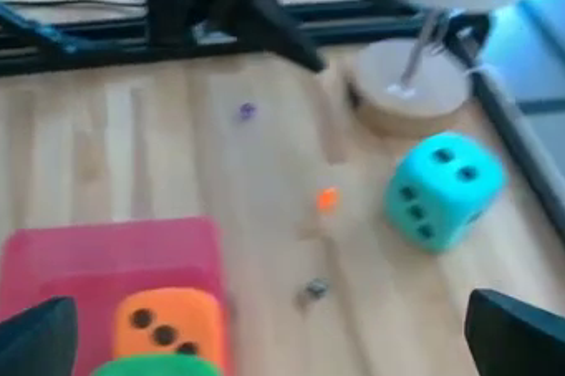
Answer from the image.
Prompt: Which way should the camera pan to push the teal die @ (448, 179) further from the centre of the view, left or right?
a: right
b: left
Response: b

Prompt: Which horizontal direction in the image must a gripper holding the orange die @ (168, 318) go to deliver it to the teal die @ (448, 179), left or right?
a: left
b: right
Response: b

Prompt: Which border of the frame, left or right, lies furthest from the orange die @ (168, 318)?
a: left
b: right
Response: b

